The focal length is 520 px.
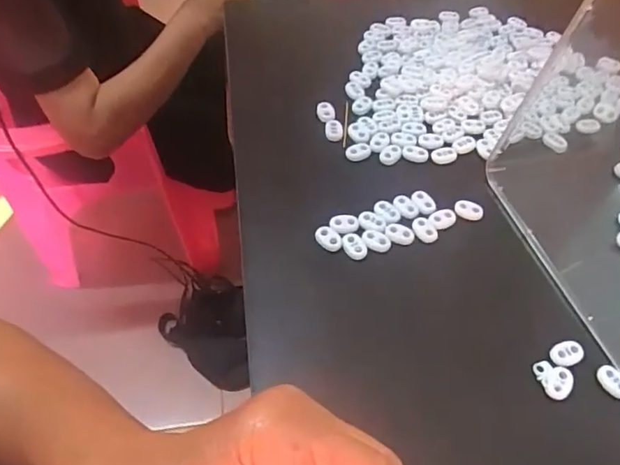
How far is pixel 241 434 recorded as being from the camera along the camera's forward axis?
17.3cm

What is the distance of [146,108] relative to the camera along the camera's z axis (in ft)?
2.55

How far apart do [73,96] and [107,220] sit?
0.41 meters

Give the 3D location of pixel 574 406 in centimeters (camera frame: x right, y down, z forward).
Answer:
(16.9, 11.1, 32.3)

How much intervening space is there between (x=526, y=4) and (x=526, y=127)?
0.25m

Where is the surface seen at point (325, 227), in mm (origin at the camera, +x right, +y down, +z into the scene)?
(12, -4, 392)

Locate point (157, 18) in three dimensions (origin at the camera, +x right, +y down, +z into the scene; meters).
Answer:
(-0.314, -0.442, 1.088)

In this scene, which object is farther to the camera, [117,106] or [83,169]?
[83,169]

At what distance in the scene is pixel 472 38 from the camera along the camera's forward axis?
0.54 m

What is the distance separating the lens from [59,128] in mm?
746

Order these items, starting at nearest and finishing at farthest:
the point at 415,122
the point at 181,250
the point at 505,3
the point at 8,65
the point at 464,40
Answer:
1. the point at 415,122
2. the point at 464,40
3. the point at 505,3
4. the point at 8,65
5. the point at 181,250

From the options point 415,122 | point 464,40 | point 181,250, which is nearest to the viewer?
point 415,122

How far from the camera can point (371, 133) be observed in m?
0.46

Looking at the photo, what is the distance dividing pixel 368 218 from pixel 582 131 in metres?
0.23

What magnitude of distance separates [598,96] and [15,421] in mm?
535

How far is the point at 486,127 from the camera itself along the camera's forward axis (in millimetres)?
464

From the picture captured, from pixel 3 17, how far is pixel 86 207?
452 millimetres

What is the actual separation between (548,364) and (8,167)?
38.88 inches

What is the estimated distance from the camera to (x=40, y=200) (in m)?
1.04

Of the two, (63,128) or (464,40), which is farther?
(63,128)

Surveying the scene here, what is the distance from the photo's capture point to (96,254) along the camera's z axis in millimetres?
1141

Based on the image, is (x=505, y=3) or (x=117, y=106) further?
(x=117, y=106)

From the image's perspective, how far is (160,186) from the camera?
1.00 meters
